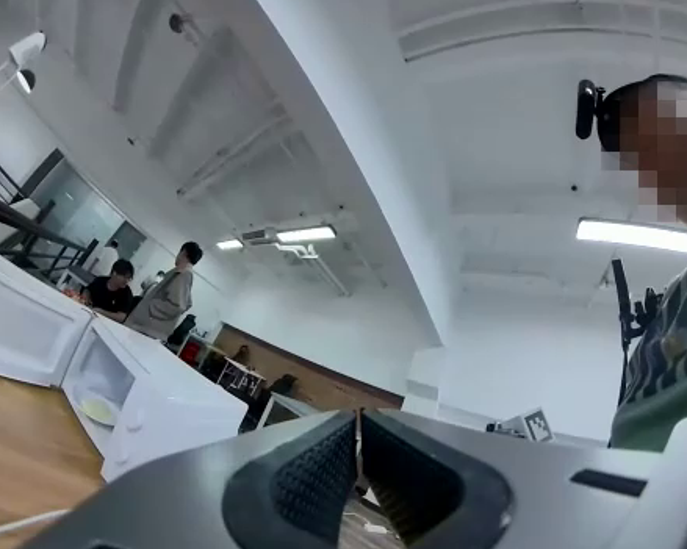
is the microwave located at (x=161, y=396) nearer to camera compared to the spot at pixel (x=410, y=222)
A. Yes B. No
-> A
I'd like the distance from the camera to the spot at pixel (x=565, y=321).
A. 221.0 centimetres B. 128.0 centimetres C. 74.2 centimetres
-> A
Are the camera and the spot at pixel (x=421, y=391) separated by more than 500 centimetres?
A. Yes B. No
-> B
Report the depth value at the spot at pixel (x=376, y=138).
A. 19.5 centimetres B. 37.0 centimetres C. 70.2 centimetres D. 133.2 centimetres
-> D
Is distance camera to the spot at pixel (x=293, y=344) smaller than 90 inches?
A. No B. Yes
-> A
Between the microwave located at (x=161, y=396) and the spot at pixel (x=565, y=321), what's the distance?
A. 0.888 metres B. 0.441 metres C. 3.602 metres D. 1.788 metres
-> C
